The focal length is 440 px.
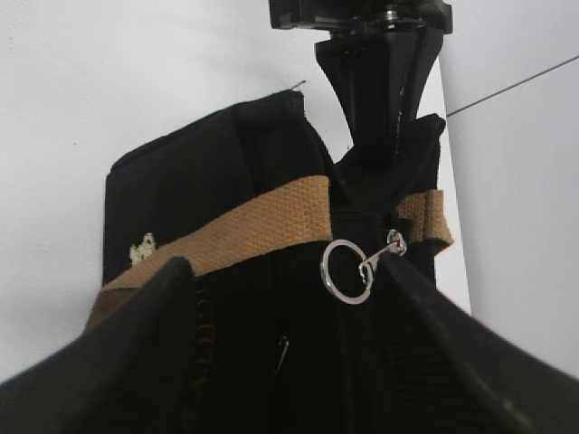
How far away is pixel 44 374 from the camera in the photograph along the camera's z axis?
0.07 meters

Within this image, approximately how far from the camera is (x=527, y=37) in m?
0.50

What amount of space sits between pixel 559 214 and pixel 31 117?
45.7 centimetres

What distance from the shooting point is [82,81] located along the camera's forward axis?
0.30m

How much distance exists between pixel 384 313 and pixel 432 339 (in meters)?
0.03

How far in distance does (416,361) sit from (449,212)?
1.463 feet

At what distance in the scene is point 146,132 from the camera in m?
0.31

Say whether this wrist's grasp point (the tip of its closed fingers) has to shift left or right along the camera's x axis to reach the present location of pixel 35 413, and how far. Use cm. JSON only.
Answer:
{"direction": "left", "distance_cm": 3.2}

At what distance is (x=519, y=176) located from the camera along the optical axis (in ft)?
1.56

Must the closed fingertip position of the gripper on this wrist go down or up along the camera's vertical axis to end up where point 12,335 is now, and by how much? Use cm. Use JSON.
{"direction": "down", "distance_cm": 4.9}

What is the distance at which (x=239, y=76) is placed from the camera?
1.246 ft

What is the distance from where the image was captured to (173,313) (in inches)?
3.83

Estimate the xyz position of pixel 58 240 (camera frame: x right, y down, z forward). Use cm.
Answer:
(-14.1, 2.4, 27.1)

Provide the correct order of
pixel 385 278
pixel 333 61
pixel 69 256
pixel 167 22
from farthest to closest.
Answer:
pixel 167 22
pixel 69 256
pixel 333 61
pixel 385 278

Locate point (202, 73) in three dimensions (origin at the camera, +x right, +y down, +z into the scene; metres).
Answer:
(-0.072, -0.102, 0.359)

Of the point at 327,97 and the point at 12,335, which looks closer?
the point at 12,335

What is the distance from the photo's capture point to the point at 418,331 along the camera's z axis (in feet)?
0.29

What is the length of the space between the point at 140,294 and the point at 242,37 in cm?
33.8

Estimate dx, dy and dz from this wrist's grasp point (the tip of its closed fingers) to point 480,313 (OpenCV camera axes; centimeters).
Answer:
(21.0, 9.9, 37.2)

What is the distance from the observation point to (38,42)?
0.29 metres

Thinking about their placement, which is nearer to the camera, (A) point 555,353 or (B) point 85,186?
(B) point 85,186

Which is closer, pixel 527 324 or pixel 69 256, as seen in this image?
pixel 69 256

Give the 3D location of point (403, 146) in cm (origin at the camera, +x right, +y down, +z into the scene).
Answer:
(5.5, -2.7, 21.9)

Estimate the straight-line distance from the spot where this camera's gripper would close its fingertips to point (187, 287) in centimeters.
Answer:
2.8

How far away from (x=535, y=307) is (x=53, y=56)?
471 millimetres

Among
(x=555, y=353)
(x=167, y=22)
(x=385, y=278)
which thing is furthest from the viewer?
(x=555, y=353)

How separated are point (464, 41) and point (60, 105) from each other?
1.559ft
